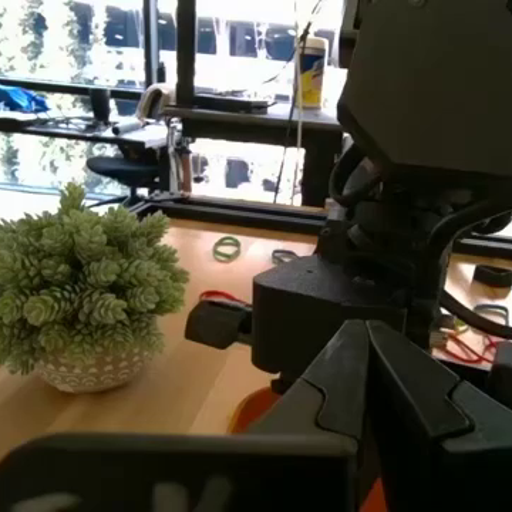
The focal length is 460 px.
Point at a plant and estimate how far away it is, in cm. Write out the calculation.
Position in the image: (80, 282)
Edges: (50, 213), (76, 362)
Apparent span = √((76 − 50)² + (362 − 213)²) = 151 px
True span ≈ 10.2 cm
Depth = focal length × true span / apparent span = 460 × 10.2 / 151 = 31.1 cm
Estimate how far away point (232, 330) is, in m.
0.23
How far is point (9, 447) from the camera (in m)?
0.30
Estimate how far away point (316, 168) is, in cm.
109.5
